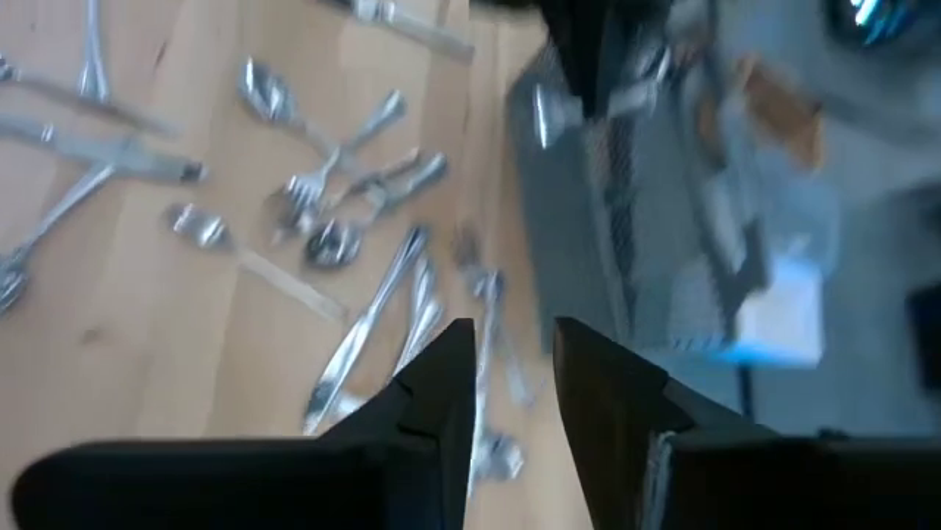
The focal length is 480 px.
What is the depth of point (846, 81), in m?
2.457
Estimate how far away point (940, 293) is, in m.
2.159
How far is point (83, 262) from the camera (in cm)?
36.1
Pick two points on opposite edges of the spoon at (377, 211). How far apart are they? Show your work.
Real size ≈ 17.6 cm
Endpoints: (307, 263), (446, 162)
Size in the image = √((446 - 307)² + (263 - 162)²) = 172 px
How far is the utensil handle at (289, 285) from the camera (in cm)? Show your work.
Real size ≈ 10.2 cm
Endpoints: (240, 256), (344, 317)
Size in the image = √((344 - 240)² + (317 - 256)²) = 121 px
Depth = focal length × real size / size in the image = 480 × 10.2 / 121 = 40.5 cm
